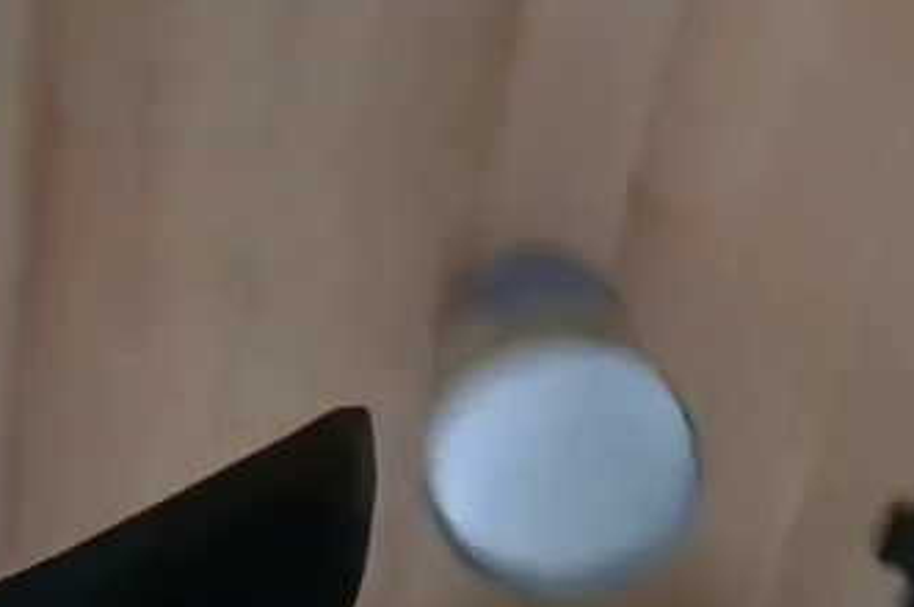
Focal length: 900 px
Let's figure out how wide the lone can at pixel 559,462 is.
roughly 6.3 cm
